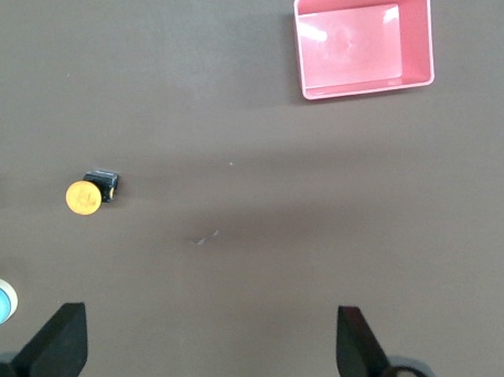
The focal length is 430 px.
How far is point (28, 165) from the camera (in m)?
0.543
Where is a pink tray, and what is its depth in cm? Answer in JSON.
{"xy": [365, 41], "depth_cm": 52.2}
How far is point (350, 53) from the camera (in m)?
0.524
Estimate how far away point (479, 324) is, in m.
0.587
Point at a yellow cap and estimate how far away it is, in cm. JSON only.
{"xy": [83, 197], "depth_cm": 48.9}
